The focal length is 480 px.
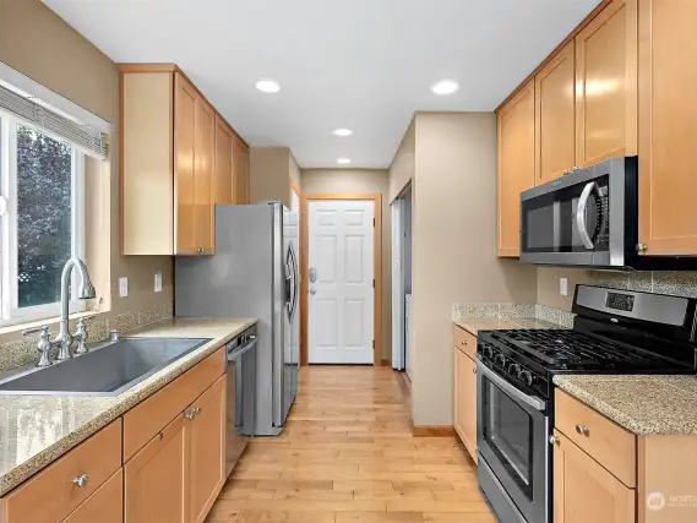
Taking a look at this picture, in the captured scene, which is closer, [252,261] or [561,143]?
[561,143]

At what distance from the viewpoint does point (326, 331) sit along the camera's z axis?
5.72 meters

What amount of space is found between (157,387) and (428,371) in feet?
7.20

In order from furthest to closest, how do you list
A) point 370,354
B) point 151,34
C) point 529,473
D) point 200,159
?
point 370,354, point 200,159, point 151,34, point 529,473

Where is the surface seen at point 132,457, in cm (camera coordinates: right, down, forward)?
(-67, 61, 150)

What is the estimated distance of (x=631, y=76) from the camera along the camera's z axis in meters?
1.78

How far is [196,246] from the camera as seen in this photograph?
10.0 ft

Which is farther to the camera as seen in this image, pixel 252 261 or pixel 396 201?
pixel 396 201

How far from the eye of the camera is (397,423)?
3.73 meters

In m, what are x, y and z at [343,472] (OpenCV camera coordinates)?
(-0.03, 1.27, 2.89)

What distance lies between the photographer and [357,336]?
18.8 ft

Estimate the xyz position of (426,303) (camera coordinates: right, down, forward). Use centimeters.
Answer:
(56, 30, 343)

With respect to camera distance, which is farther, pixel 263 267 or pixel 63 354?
pixel 263 267

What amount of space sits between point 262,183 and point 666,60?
3582mm

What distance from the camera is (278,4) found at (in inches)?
78.6

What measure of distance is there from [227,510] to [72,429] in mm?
1549

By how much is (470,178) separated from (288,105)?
1378mm

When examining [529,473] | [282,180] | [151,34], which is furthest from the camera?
[282,180]

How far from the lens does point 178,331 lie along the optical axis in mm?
2718

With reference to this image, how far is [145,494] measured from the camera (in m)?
1.59

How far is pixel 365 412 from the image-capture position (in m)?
3.99

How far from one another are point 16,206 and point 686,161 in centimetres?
249

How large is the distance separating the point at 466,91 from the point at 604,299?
1.50m
